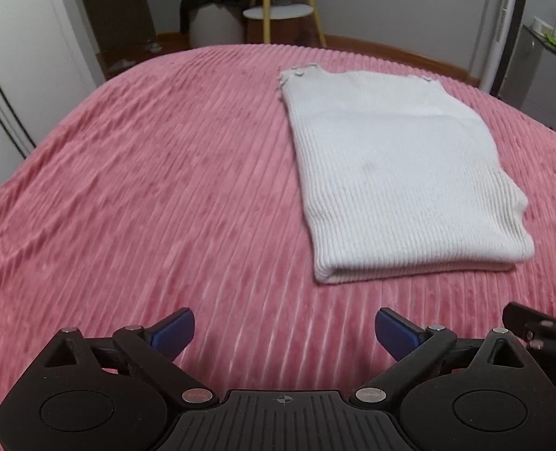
Along the viewing direction, how far away is the spot at x=255, y=318? Answer in inches. -> 8.2 inches
ok so the spot at x=93, y=39 and the stool near x=277, y=13, which one is further away from the camera in this shot -> the spot at x=93, y=39
Which of these is closer to the viewer: the spot at x=381, y=297 or the spot at x=159, y=128? -> the spot at x=381, y=297
Can you estimate how far the stool near x=277, y=13 is from the spot at x=93, y=39? Answer in inches. -> 85.7 inches
Need to know the nearer one: the spot at x=292, y=256 or the spot at x=248, y=334. -> the spot at x=248, y=334
